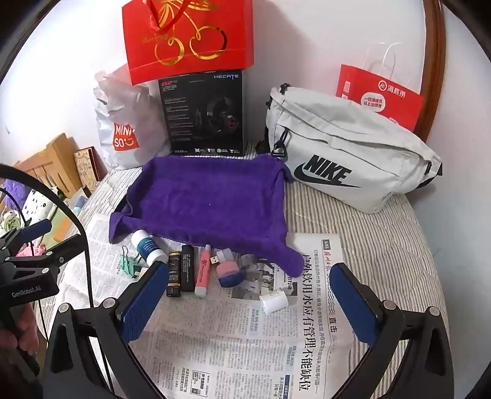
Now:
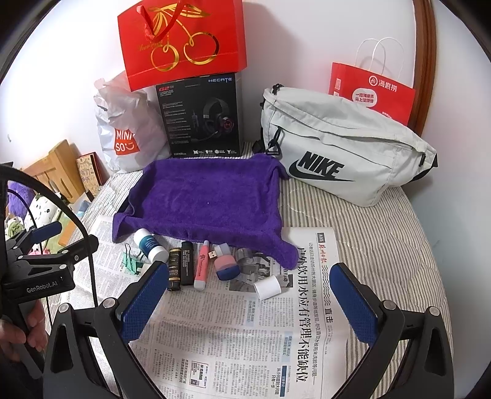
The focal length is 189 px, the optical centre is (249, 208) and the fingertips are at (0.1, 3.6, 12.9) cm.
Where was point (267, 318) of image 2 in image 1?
[271, 327]
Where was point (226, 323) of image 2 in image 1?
[228, 332]
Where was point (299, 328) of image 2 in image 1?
[303, 338]
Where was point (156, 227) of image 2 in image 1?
[154, 229]
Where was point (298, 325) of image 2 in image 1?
[303, 334]
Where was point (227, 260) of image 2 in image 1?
[230, 267]
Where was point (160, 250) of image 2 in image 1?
[158, 254]
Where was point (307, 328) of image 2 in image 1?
[311, 338]
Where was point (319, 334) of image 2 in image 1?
[324, 344]
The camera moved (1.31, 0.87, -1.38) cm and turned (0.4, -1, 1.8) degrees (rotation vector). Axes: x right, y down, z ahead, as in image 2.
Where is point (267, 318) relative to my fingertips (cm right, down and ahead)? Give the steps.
Same point in image 1: (271, 327)
Lens distortion: too large to triangulate
Estimated depth ~ 22.8 cm
Right of the camera ~ 2.5 cm
Down from the camera ~ 15.1 cm
From the fingertips = (right, down, depth) - fingertips = (2.5, 15.1, 22.8) - (0.1, 3.6, 12.9) = (2.4, 11.5, 9.9) cm
Between the fingers? no
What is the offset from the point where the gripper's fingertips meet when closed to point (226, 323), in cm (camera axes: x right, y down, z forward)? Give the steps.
Same point in image 1: (228, 332)
Lens distortion: too large to triangulate
Estimated depth ~ 22.5 cm
Right of the camera ~ -3.2 cm
Down from the camera ~ 15.7 cm
From the fingertips = (right, down, depth) - fingertips = (-3.2, 15.7, 22.5) - (0.1, 3.6, 12.9) = (-3.3, 12.1, 9.6) cm
Between the fingers? no
